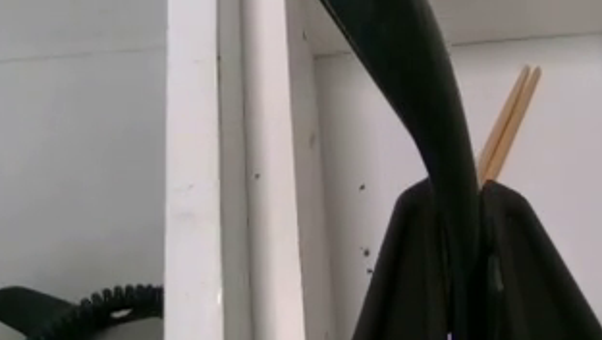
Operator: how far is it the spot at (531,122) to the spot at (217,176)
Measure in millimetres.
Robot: About 238 mm
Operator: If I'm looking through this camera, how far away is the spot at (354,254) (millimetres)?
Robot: About 363 mm
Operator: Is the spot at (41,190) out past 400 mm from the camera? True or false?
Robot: True
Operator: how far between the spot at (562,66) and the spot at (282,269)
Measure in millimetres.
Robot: About 253 mm
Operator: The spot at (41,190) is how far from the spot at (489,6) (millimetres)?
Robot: About 660 mm
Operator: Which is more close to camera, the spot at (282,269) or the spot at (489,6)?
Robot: The spot at (282,269)
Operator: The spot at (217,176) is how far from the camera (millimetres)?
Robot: About 204 mm
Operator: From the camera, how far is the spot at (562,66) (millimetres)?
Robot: About 381 mm
